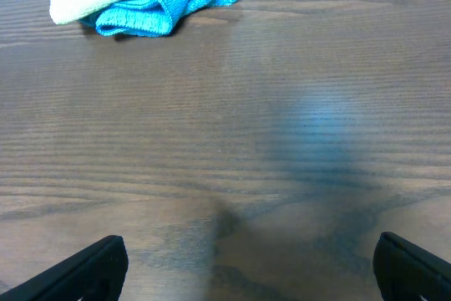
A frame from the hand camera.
Right or left: which way to slide the gripper toward the cloth seen at (145, 17)?
Answer:
left
vertical offset, wrist-cam image, gripper line to the cloth seen at (145, 17)
Give it in millimeters. Roughly is fine. Leave out the unit. Positive means up.
Answer:
73
What distance is the cloth seen at (145, 17) from the camera at (millimeters)? Roughly is fine. Leave out the unit.
Answer:
255
